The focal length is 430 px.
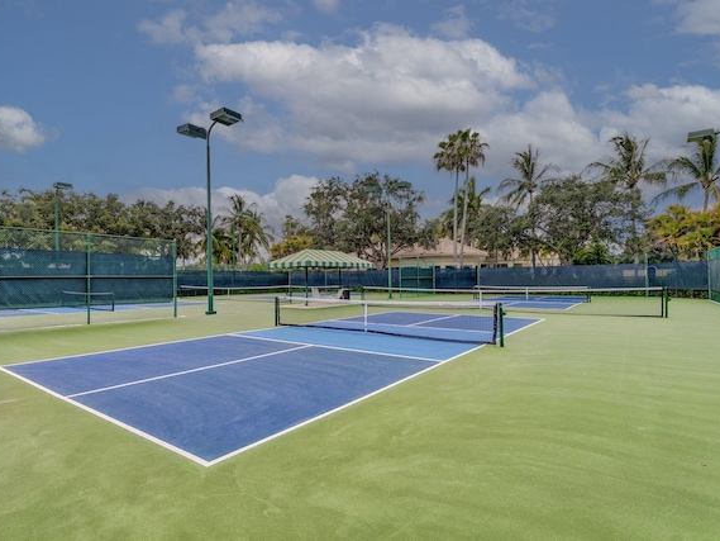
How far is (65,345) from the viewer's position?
9.32 m

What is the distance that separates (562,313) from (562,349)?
789 cm

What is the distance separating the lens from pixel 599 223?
2977cm

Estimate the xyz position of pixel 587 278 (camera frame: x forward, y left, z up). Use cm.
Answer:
(2450, -1267, -42)

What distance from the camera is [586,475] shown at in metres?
3.11

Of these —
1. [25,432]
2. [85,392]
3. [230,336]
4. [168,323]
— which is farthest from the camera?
[168,323]

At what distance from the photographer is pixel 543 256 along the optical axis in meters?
46.8

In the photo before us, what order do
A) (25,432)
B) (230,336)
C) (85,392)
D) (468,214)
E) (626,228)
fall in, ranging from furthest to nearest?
1. (468,214)
2. (626,228)
3. (230,336)
4. (85,392)
5. (25,432)

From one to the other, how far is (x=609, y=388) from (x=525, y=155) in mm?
33995

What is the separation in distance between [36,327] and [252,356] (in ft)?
29.2

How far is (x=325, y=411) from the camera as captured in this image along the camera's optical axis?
4.62 metres

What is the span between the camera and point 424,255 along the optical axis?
44.8 meters

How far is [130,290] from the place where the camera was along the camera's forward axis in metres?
15.0

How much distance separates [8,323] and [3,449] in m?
13.1

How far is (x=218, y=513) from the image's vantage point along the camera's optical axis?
264 cm

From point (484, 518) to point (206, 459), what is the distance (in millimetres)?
2133

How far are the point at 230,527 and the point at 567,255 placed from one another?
32.2 meters

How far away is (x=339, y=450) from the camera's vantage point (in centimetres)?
360

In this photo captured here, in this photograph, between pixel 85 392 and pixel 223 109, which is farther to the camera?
pixel 223 109

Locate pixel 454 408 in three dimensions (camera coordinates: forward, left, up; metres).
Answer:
(4.68, -1.01, -1.48)

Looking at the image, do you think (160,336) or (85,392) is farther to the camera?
(160,336)

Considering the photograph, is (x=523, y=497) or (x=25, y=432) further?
(x=25, y=432)

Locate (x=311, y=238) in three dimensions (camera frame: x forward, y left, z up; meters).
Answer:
(46.00, 5.15, 3.37)
